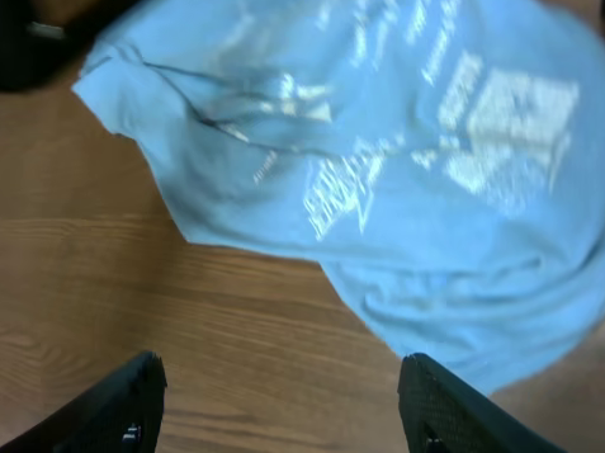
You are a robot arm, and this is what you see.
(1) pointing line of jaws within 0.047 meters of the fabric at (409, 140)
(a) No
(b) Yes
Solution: (a) No
